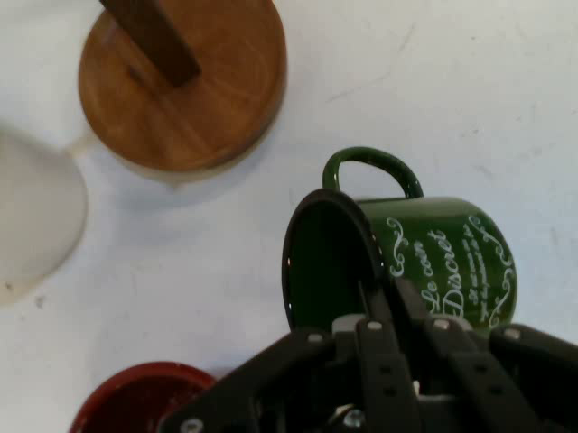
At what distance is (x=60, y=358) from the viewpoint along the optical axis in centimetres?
38.0

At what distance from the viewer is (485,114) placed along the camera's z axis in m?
0.341

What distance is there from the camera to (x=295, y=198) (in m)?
0.361

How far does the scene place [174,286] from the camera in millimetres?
370

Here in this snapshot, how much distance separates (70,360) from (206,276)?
0.112 m

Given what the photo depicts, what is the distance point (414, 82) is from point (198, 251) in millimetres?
181

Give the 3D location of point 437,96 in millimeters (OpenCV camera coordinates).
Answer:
(94, -76, 350)

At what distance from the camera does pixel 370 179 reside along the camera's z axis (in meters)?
0.359

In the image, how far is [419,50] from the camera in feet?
1.175

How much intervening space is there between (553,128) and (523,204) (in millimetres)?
50

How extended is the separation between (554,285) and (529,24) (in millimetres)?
163

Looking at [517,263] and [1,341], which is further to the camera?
[1,341]

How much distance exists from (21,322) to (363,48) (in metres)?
0.307

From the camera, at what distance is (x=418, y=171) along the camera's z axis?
1.133 feet

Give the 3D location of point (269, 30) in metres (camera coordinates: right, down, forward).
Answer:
(-0.014, -0.129, 0.381)

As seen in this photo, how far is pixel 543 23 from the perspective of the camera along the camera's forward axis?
344 millimetres

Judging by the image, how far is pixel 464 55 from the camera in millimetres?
351

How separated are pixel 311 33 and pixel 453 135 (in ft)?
0.398

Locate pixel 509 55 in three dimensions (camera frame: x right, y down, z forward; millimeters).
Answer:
(137, -100, 344)
